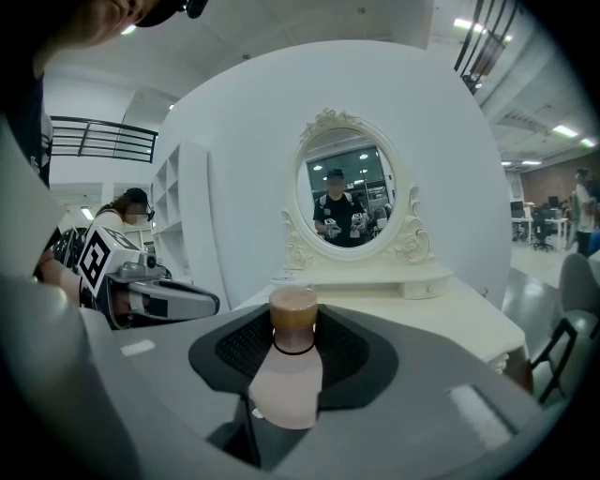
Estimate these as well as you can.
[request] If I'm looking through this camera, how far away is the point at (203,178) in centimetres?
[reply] 95.8
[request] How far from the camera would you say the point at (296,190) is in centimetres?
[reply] 68.6
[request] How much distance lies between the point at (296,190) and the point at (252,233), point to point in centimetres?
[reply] 39.2
